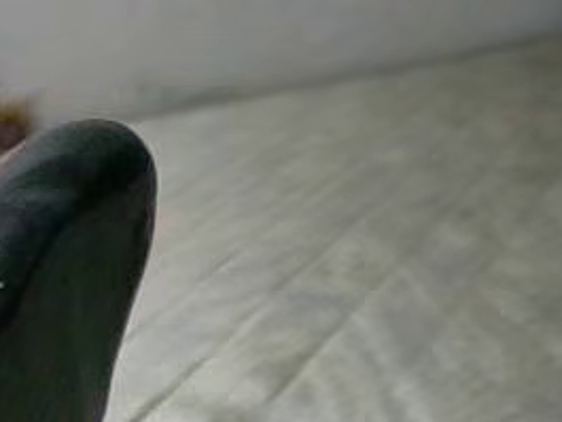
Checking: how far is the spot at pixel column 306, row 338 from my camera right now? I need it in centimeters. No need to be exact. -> Maybe 83 cm.
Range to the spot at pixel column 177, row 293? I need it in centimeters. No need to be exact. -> Its depth is about 94 cm.
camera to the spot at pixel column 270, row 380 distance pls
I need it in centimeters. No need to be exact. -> About 78 cm.
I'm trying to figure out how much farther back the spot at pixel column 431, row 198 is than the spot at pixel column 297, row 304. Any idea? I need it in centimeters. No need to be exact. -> by 17 cm
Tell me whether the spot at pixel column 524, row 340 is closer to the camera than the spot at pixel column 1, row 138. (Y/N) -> Y
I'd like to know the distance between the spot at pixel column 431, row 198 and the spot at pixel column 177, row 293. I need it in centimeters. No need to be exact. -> I'd say 33 cm.
